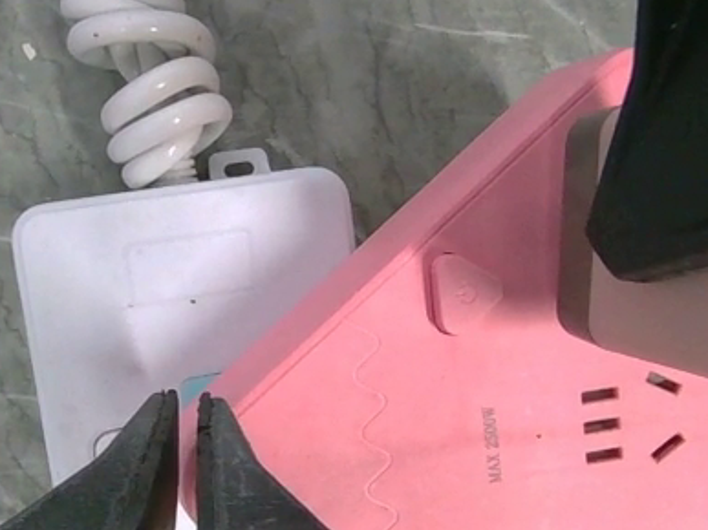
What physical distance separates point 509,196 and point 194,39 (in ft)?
0.26

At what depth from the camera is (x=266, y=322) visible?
18.2 centimetres

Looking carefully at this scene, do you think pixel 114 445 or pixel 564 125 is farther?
pixel 564 125

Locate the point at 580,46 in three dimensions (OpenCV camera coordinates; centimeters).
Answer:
(6.1, -5.9, 23.4)

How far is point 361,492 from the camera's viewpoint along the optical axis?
156 millimetres

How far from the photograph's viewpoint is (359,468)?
0.512 ft

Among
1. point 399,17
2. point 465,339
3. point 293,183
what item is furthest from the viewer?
point 399,17

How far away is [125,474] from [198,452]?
0.52 inches

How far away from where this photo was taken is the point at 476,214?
0.16 m

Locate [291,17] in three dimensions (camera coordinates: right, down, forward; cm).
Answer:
(-1.7, -6.5, 21.3)

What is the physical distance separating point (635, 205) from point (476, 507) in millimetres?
73

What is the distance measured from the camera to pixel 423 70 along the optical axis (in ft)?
0.73

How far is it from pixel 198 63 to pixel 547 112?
0.08 meters

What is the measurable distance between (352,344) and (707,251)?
6.7 centimetres

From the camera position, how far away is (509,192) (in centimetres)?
16.0

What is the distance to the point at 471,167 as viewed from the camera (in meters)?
0.17

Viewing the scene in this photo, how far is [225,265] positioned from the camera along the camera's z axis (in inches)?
7.08

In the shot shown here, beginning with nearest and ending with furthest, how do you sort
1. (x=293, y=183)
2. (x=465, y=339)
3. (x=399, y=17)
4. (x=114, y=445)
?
1. (x=114, y=445)
2. (x=465, y=339)
3. (x=293, y=183)
4. (x=399, y=17)

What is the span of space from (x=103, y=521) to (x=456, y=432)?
3.66 inches

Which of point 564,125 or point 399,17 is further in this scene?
point 399,17

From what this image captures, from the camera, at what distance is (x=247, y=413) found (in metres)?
0.15

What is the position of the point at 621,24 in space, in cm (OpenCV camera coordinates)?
(7.2, -6.6, 23.6)
